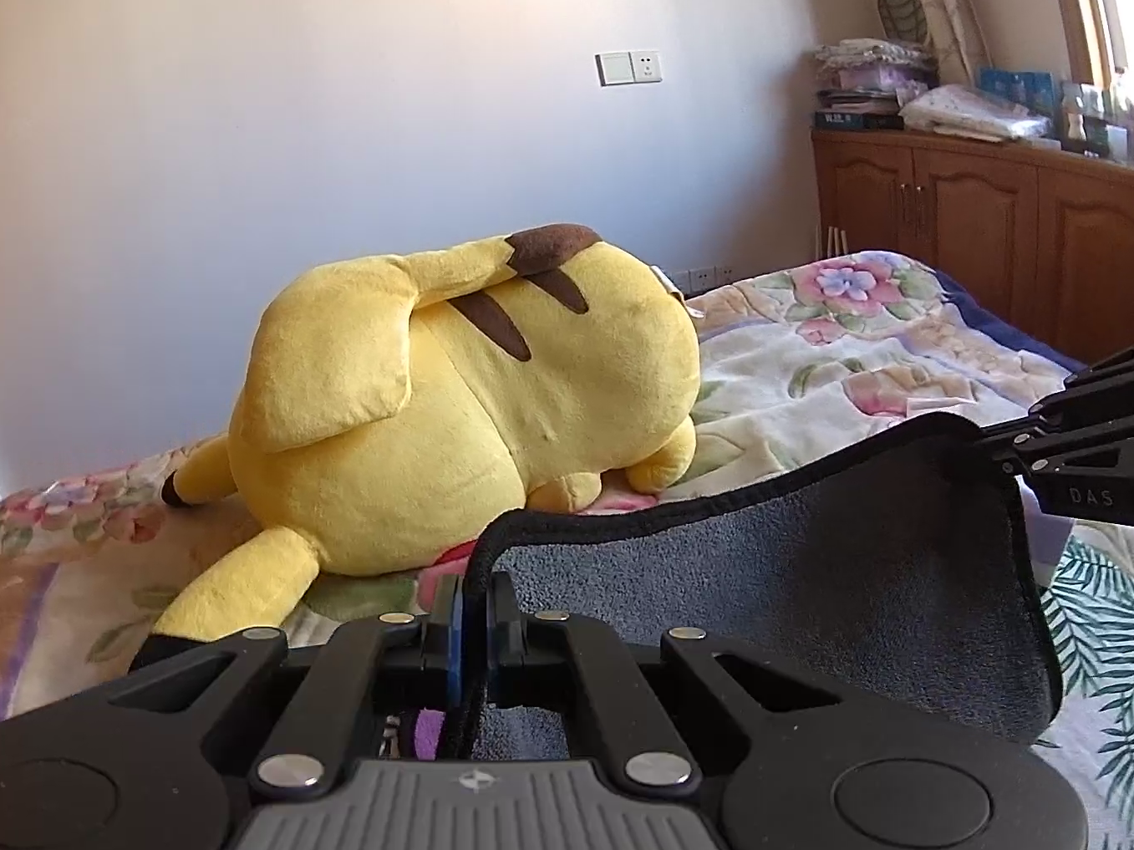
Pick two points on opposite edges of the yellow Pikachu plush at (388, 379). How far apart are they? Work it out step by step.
True size ≈ 21.3 cm
Edge pixels: (347, 261), (448, 548)
Size in pixels = √((448 − 347)² + (548 − 261)²) = 304 px
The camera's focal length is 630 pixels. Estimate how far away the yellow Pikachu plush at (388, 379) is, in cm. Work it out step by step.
Depth = focal length × true size / size in pixels = 630 × 21.3 / 304 = 44.1 cm
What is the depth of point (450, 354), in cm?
43.6
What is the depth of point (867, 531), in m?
0.201
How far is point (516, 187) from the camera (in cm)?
134.6
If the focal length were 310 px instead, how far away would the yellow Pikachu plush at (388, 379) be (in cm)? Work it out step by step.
Depth = focal length × true size / size in pixels = 310 × 21.3 / 304 = 21.7 cm
